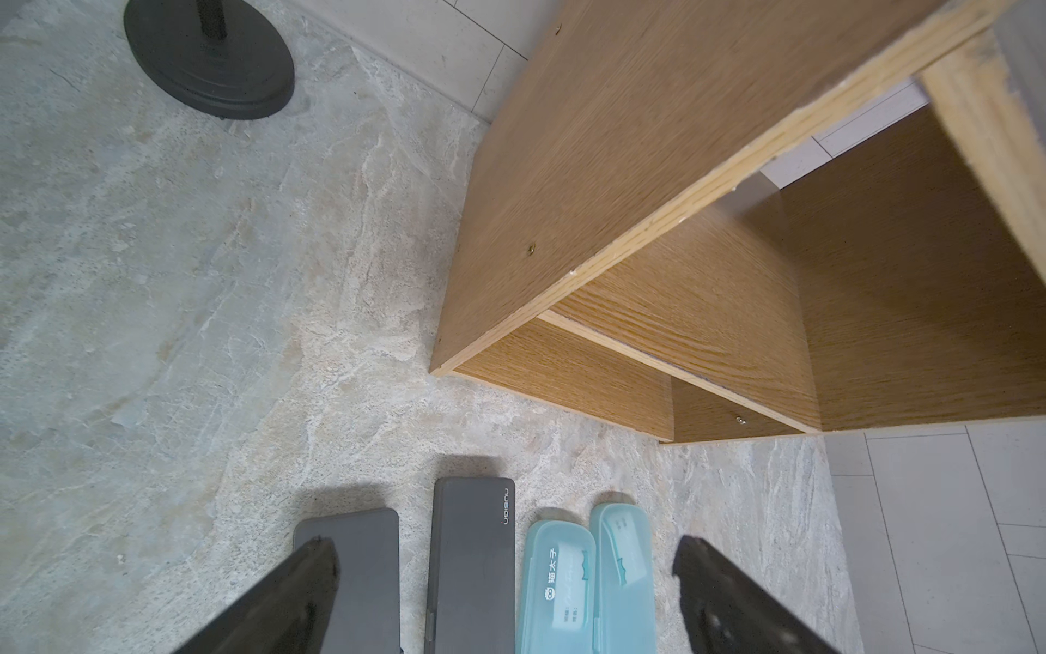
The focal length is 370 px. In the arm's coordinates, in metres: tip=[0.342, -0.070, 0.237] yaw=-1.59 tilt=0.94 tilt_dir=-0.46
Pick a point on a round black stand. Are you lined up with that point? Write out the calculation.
Round black stand: pixel (208, 55)
Spot straight below the gripper: (364, 508)
Error right in the picture ≈ -0.159 m
Error up in the picture ≈ 0.316 m
Picture right, in the arm's axes = (cos(yaw), sin(yaw)) = (cos(-1.59), sin(-1.59)) = (-0.019, -1.000)
Picture up, in the arm's axes = (-sin(yaw), cos(yaw)) = (1.000, -0.019)
Move = error right · picture right + error up · picture up = -0.159 · (-0.019, -1.000) + 0.316 · (1.000, -0.019) = (0.319, 0.153) m
Goal = tip + move = (0.342, -0.070) + (0.319, 0.153) = (0.661, 0.083) m
Distance to move = √(0.319² + 0.153²) = 0.354 m
Lined up (within 0.02 m)? 0.354 ≥ 0.02, so no
